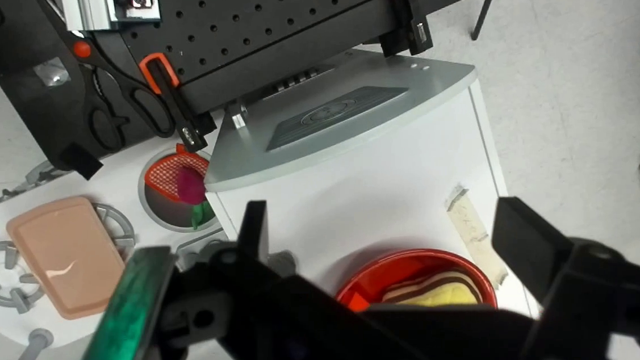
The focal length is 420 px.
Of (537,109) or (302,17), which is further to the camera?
(537,109)

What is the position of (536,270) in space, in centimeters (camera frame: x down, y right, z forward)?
(2.9, 6.9, 13.6)

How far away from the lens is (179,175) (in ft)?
2.459

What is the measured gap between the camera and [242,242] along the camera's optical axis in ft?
0.412

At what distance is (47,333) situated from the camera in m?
0.809

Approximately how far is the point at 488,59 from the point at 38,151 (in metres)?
1.299

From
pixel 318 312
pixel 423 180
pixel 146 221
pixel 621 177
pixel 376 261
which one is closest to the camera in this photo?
pixel 318 312

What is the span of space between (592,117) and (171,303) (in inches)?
59.62

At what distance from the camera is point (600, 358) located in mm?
74

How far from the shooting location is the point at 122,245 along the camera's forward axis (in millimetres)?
767

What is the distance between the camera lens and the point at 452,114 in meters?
0.369

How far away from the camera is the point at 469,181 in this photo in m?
0.393

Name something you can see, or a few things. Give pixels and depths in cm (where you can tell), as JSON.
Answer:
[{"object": "bowl", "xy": [376, 268]}, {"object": "plushy", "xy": [447, 295], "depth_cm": 36.3}]

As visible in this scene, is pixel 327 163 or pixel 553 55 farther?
pixel 553 55

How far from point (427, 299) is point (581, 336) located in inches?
11.98

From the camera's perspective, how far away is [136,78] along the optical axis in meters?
0.443

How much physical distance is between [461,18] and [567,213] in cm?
75.4

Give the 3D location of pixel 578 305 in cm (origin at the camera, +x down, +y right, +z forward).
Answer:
(2.6, 5.4, 9.0)
